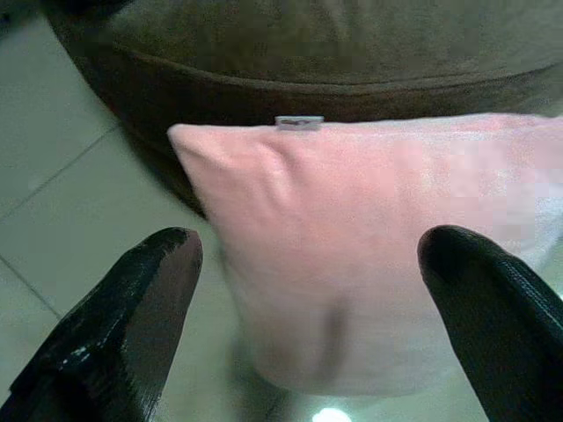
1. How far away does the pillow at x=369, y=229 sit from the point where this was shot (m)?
0.22 m
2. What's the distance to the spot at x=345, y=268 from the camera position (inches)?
9 in
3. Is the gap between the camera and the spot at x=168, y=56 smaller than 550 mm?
Yes
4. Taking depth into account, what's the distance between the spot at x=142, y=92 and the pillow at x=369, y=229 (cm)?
24 cm
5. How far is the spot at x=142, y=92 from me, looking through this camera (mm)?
322 mm
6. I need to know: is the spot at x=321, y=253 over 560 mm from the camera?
No
